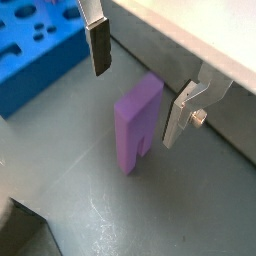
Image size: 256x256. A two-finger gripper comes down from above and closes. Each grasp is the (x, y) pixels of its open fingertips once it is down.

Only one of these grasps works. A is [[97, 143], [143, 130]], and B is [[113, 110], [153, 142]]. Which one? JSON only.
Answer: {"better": "B", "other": "finger_hits_object"}

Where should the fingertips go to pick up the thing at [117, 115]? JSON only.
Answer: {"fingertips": [[119, 97], [158, 145]]}

